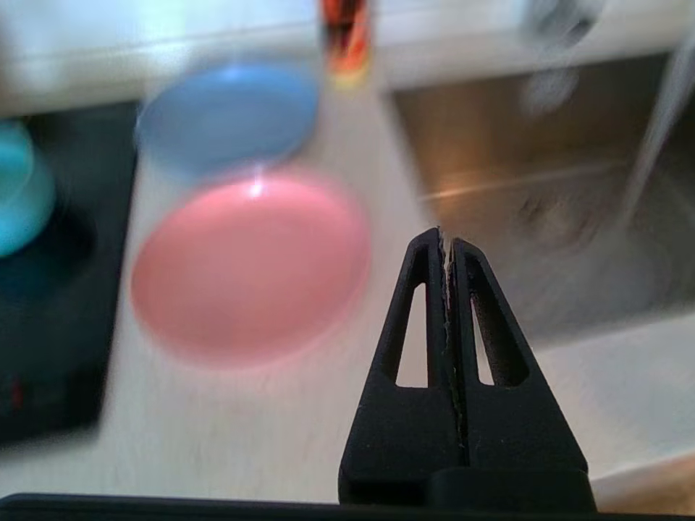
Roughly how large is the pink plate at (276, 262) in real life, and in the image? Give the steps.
Real size ≈ 20.1 cm
Opposite edges: (135, 306), (367, 235)
Size in the image = √((367 - 135)² + (306 - 235)²) = 243 px
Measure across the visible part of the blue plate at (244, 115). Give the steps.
Real size ≈ 19.9 cm
Opposite edges: (138, 137), (317, 100)
Size in the image = √((317 - 138)² + (137 - 100)²) = 183 px
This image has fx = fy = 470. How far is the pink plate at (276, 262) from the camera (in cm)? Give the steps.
Distance = focal length × real size / size in the image = 470 × 20.1 / 243 = 38.9 cm
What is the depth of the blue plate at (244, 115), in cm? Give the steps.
Distance = focal length × real size / size in the image = 470 × 19.9 / 183 = 51.1 cm
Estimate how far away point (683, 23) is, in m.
0.672
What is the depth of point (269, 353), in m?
0.361
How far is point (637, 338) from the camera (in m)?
0.370
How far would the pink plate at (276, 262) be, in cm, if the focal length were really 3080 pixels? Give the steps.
Distance = focal length × real size / size in the image = 3080 × 20.1 / 243 = 254.8 cm
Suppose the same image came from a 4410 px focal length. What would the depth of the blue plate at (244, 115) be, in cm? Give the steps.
Distance = focal length × real size / size in the image = 4410 × 19.9 / 183 = 479.6 cm
